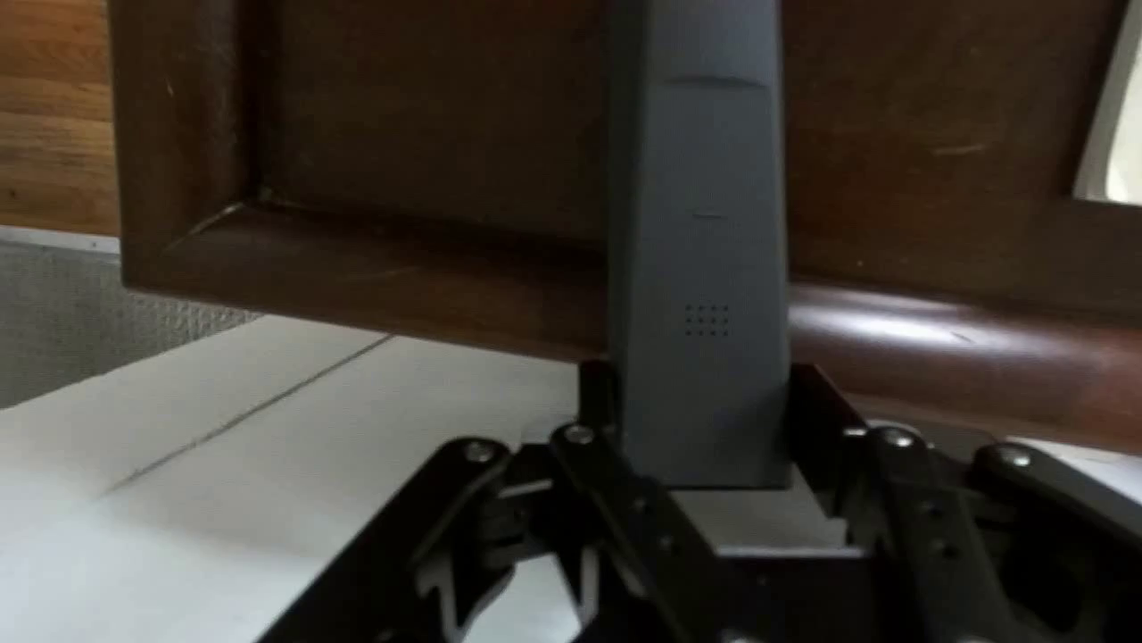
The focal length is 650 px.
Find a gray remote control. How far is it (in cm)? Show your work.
Position in the image: (709, 259)
Endpoints: (608, 245), (786, 245)
Span in the image = 786 - 608 = 178 px
True span ~ 4.4 cm
Depth = focal length * true span / span in the image = 650 * 4.4 / 178 = 16.1 cm
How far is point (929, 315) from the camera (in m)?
0.20
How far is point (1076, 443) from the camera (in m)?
0.18
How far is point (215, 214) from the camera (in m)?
0.22
